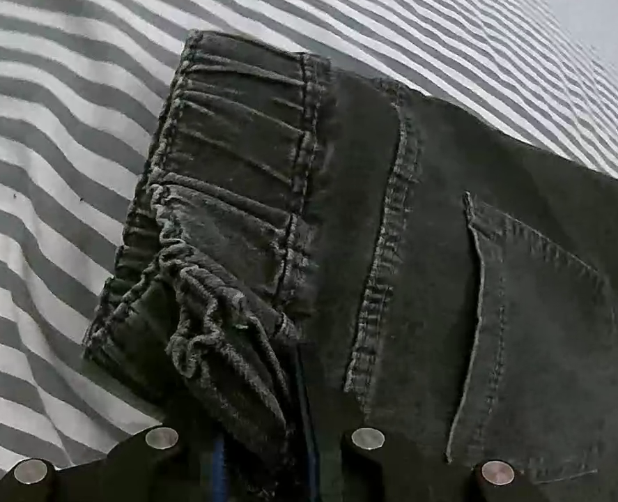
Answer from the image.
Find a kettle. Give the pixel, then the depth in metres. not found
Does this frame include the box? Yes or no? no
